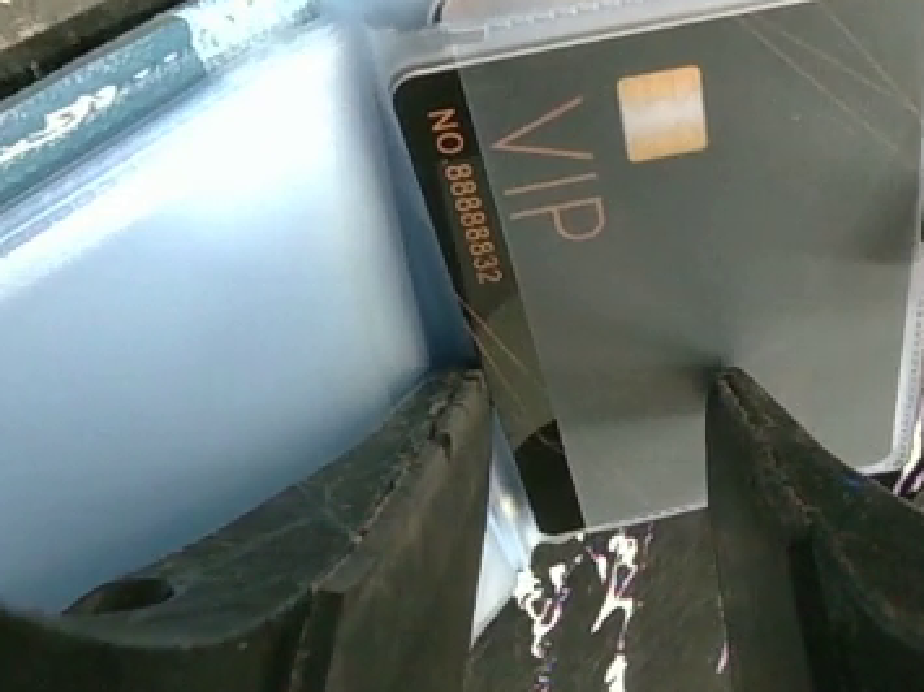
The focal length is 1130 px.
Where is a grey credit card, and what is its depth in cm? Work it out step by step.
Pixel: (672, 149)
Opposite edges: (458, 295), (920, 201)
Apparent span = sqrt((920 - 458)**2 + (295 - 201)**2) = 471 px
Actual span ~ 5.6 cm
Distance = focal length * actual span / apparent span = 1130 * 5.6 / 471 = 13.4 cm
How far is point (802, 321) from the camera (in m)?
0.143
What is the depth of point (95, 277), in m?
0.101
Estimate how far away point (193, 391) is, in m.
0.112
